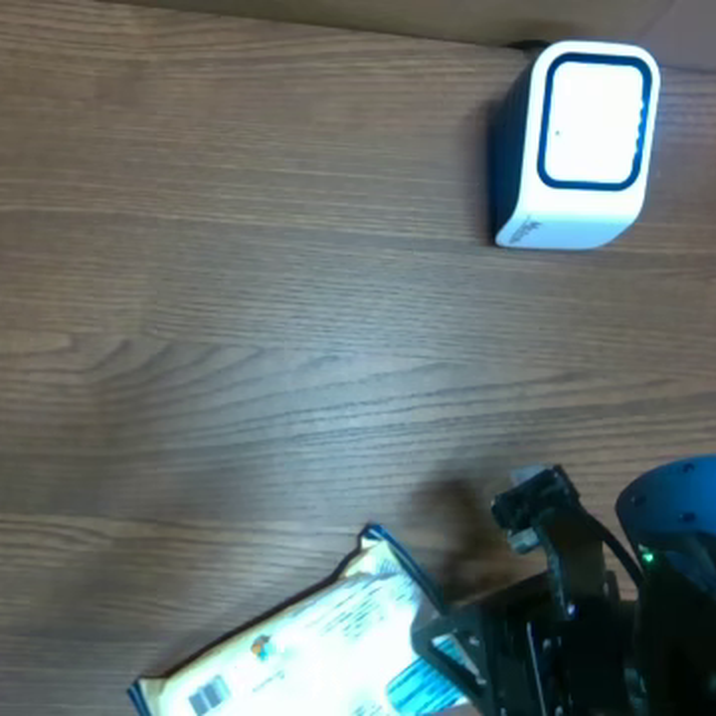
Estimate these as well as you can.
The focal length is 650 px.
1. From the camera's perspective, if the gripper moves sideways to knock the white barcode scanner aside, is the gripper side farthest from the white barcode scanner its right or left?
Left.
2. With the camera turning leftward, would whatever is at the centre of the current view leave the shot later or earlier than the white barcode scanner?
Later.
